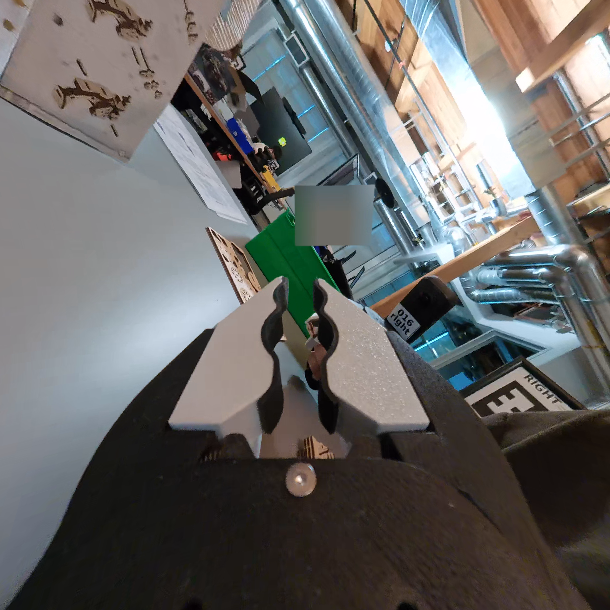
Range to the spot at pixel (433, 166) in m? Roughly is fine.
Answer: The depth is 4.0 metres.
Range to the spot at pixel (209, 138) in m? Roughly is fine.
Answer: The depth is 2.7 metres.
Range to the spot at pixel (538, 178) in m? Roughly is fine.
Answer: The depth is 2.1 metres.
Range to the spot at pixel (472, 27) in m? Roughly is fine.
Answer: The depth is 2.0 metres.
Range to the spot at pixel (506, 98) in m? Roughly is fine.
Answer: The depth is 2.1 metres.
